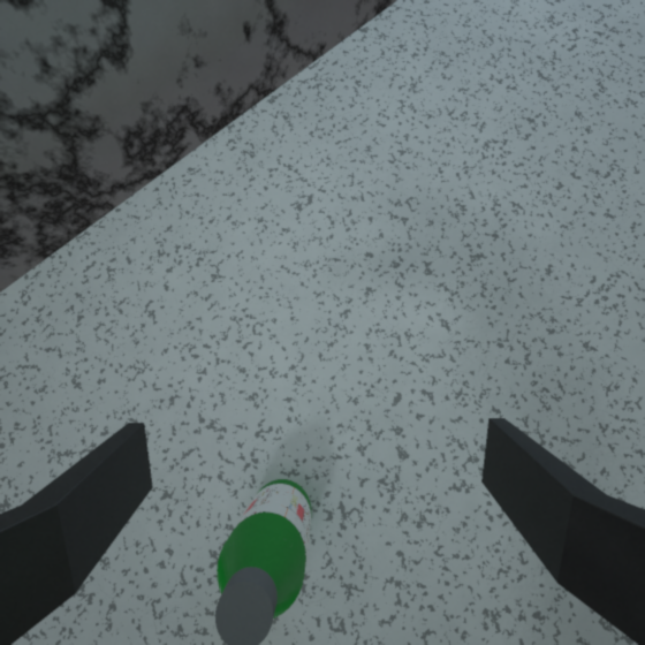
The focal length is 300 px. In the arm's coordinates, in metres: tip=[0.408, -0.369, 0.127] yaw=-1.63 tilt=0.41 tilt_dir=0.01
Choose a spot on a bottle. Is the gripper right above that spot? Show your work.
Bottle: at (263, 562)
Where the gripper would land: (324, 405)
Offset right in the image ≈ -0.036 m
Offset up in the image ≈ -0.082 m
Image right, in the arm's axes = (cos(yaw), sin(yaw)) = (cos(-1.63), sin(-1.63)) = (-0.059, -0.998)
Image up, in the arm's axes = (-sin(yaw), cos(yaw)) = (0.998, -0.059)
Move = offset right · image right + offset up · image up = -0.036 · (-0.059, -0.998) + (-0.082) · (0.998, -0.059) = (-0.080, 0.041) m
Target = tip + move = (0.408, -0.369) + (-0.080, 0.041) = (0.328, -0.328) m
Length of the move = √((-0.080)² + 0.041²) = 0.090 m
Lined up (within 0.02 m)? 0.090 ≥ 0.02, so no
